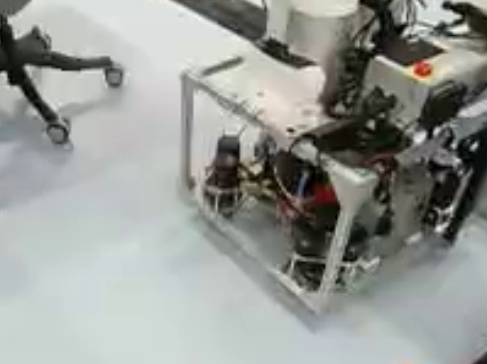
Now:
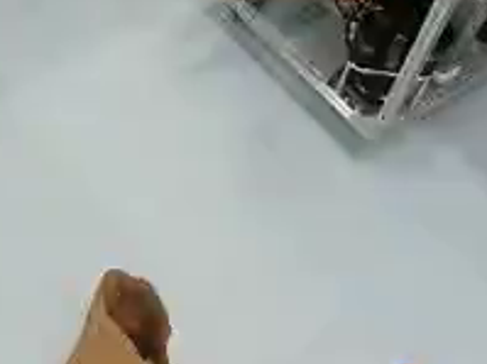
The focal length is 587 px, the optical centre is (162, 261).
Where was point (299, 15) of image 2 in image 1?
[259, 223]
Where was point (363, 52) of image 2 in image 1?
[302, 246]
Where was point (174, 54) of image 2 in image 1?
[165, 252]
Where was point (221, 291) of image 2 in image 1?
out of view
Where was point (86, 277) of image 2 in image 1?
out of view
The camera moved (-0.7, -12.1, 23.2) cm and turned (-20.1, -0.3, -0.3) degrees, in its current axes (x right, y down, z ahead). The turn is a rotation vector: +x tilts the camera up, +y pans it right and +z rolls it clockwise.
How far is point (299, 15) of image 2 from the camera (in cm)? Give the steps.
In image 1: (259, 223)
Lens distortion: small
Corrected for the turn = (259, 223) rotated by (20.1, 0.3, 0.3) degrees = (272, 3)
Parallax in x = 272 - 299 = -27 px
Pixels from centre = 272 - 162 = 110 px
Depth = (focal length * move right - pixels from centre * move ahead) / parallax = (587 * (-0.7) - 110 * 23.2) / (-27) = (-410.9 - 2552) / (-27) = -2962.9 / (-27) = 109.7 cm
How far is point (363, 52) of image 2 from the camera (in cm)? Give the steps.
In image 1: (302, 246)
Lens distortion: small
Corrected for the turn = (302, 246) rotated by (20.1, 0.3, 0.3) degrees = (317, 30)
Parallax in x = 317 - 363 = -46 px
Pixels from centre = 317 - 162 = 155 px
Depth = (focal length * move right - pixels from centre * move ahead) / parallax = (587 * (-0.7) - 155 * 23.2) / (-46) = (-410.9 - 3596) / (-46) = -4006.9 / (-46) = 87.1 cm
